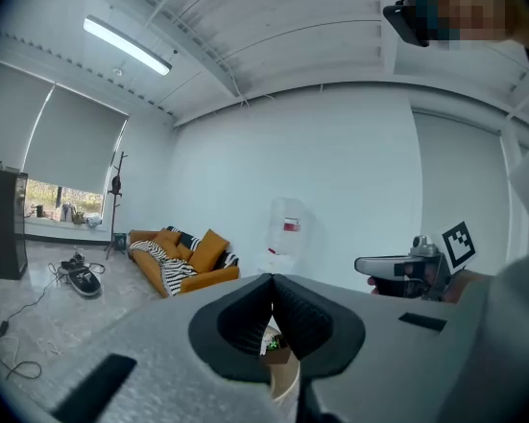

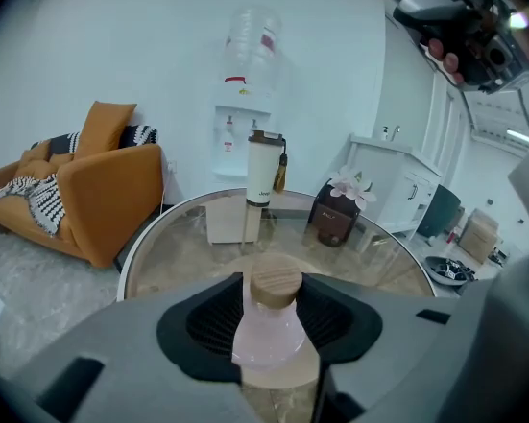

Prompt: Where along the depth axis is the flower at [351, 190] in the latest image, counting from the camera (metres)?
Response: 0.27

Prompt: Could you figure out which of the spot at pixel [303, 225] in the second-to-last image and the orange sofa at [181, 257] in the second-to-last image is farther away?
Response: orange sofa at [181, 257] in the second-to-last image

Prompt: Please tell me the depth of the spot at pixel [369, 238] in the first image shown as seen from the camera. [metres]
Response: 1.04

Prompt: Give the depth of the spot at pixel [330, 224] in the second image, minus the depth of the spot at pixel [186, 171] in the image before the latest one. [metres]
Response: -2.04

